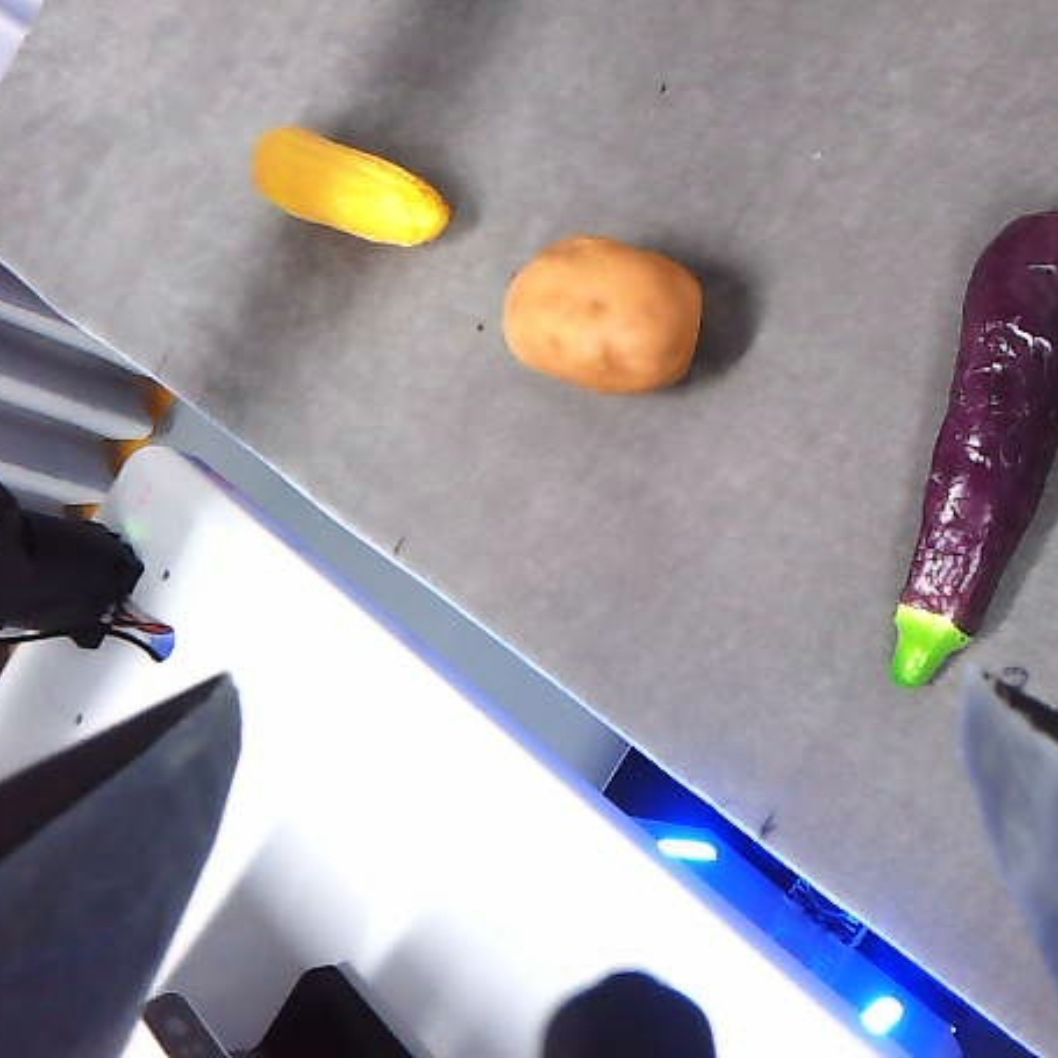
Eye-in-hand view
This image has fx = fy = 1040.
Query: Does the yellow corn-like toy measure less than 2 centimetres from side to side?
a: Yes
b: No
Result: b
Query: Give your best guess for how wide the potato is.
a: 5.8 centimetres
b: 3.1 centimetres
Result: a
Query: how long the potato is?
a: 17.0 centimetres
b: 8.4 centimetres
c: 4.2 centimetres
d: 34.2 centimetres
Result: b
